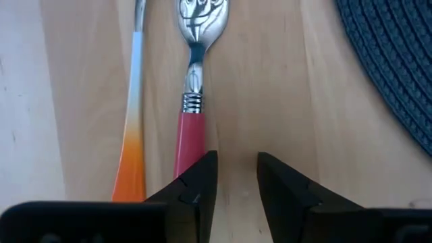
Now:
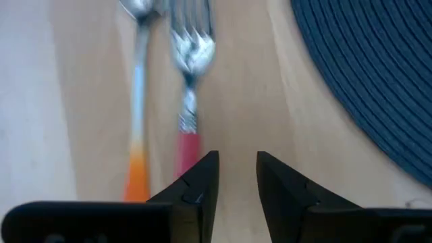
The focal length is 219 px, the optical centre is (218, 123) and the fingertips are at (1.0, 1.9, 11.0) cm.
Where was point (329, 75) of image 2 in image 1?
[365, 54]
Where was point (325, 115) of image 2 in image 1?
[355, 101]
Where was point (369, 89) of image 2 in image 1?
[412, 72]
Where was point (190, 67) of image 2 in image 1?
[196, 35]
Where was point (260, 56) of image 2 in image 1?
[282, 26]
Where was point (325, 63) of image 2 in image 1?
[362, 41]
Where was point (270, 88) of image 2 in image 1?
[291, 67]
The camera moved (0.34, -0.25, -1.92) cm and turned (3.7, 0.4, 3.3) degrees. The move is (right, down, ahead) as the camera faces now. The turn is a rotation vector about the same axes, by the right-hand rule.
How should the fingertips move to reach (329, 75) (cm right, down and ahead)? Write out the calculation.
In image 1: (365, 54)
Lens distortion: small
Corrected for the turn = (365, 54) rotated by (-3.7, -0.4, -3.3) degrees = (356, 61)
Parallax in x = 356 - 329 = 27 px
Pixels from centre = 356 - 218 = 138 px
Depth = (focal length * move right - pixels from centre * move ahead) / parallax = (219 * 0.34 - 138 * (-1.92)) / 27 = (74.46 - (-264.96)) / 27 = 339.42 / 27 = 12.6 cm
Right of the camera = (x - centre x) * depth / focal length = (329 - 218) * 12.6 / 219 = 6.4 cm
Down from the camera = (y - centre y) * depth / focal length = (75 - 123) * 12.6 / 219 = -2.8 cm
Offset = (right, down, depth) - fingertips = (6.4, -2.8, 12.6) - (1.0, 1.9, 11.0) = (5.4, -4.7, 1.6) cm
If I closed now, would that point be between the fingertips? no
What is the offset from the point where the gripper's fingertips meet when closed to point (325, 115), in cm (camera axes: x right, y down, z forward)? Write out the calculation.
In image 1: (355, 101)
Lens distortion: small
Corrected for the turn = (355, 101) rotated by (-3.7, -0.4, -3.3) degrees = (351, 108)
Parallax in x = 351 - 325 = 26 px
Pixels from centre = 351 - 218 = 133 px
Depth = (focal length * move right - pixels from centre * move ahead) / parallax = (219 * 0.34 - 133 * (-1.92)) / 26 = (74.46 - (-255.36)) / 26 = 329.82 / 26 = 12.7 cm
Right of the camera = (x - centre x) * depth / focal length = (325 - 218) * 12.7 / 219 = 6.2 cm
Down from the camera = (y - centre y) * depth / focal length = (115 - 123) * 12.7 / 219 = -0.5 cm
Offset = (right, down, depth) - fingertips = (6.2, -0.5, 12.7) - (1.0, 1.9, 11.0) = (5.2, -2.4, 1.7) cm
If I closed now, would that point be between the fingertips? no
